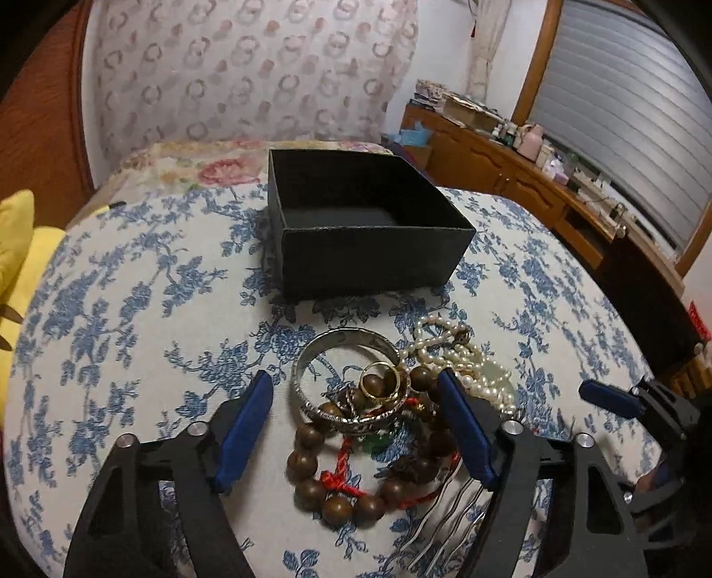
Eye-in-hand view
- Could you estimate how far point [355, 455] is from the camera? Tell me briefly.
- The depth of point [355, 455] is 11.8 cm.
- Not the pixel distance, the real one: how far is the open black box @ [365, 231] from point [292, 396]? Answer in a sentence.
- The estimated distance from point [292, 396] to the open black box @ [365, 231] is 9.4 cm.
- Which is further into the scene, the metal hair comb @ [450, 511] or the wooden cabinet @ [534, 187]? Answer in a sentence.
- Comparing the metal hair comb @ [450, 511] with the wooden cabinet @ [534, 187], the object at greater depth is the wooden cabinet.
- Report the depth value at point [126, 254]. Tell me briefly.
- The camera is separated from point [126, 254] by 16.7 cm.
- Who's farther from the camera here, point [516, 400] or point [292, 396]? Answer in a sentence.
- Of point [516, 400] and point [292, 396], the one farther from the camera is point [516, 400].
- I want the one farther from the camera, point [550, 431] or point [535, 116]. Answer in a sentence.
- Measured from the camera, the farther of point [550, 431] and point [535, 116] is point [535, 116].
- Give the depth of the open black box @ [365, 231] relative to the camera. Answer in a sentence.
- The distance between the lens and the open black box @ [365, 231] is 14.2 cm.
